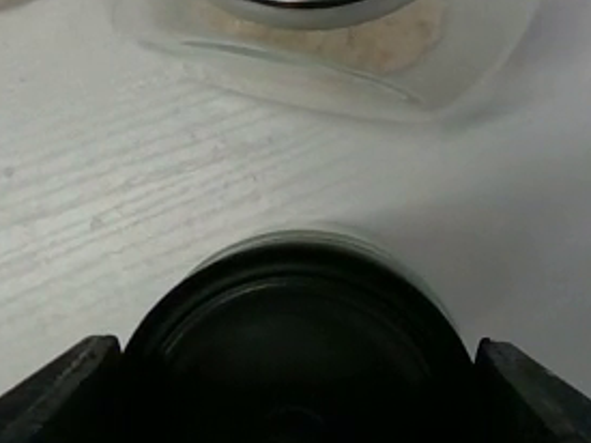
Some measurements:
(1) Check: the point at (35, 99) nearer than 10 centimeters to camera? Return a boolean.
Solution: false
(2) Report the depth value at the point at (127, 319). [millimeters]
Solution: Roughly 242 millimeters.
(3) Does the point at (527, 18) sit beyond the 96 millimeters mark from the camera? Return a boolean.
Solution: true
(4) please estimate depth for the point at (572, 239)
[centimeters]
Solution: Approximately 23.5 centimeters.
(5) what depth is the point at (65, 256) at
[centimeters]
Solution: Looks like 24.2 centimeters.
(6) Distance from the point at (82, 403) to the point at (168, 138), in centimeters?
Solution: Straight line: 12.8 centimeters.
